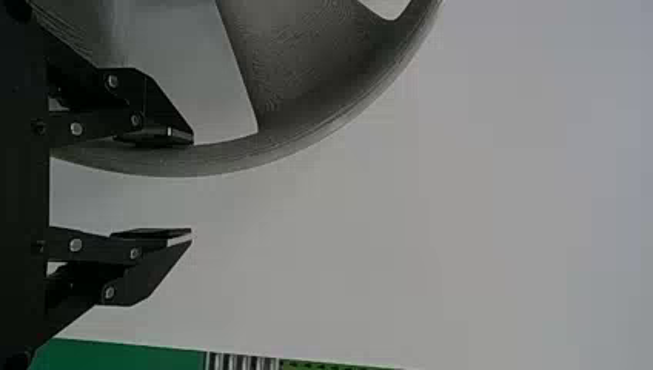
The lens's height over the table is 256 mm.
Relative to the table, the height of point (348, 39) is 92 mm.
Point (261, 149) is 115 mm above the table.
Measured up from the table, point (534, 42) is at 0 mm.
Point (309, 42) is 92 mm above the table.
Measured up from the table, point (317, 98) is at 97 mm.
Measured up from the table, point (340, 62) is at 94 mm.
